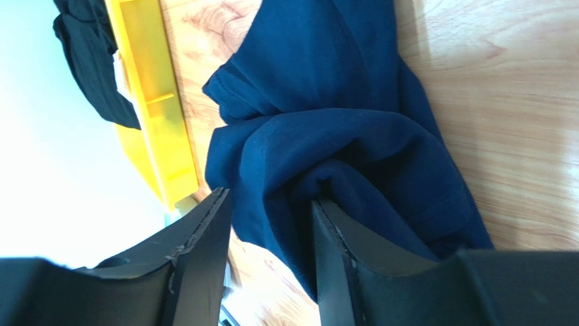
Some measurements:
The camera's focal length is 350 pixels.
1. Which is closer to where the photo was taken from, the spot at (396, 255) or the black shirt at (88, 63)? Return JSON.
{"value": "spot at (396, 255)"}
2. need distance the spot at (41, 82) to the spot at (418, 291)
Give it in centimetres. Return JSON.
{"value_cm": 76.5}
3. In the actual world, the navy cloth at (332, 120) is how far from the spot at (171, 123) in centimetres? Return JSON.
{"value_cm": 38.0}
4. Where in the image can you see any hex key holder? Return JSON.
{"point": null}
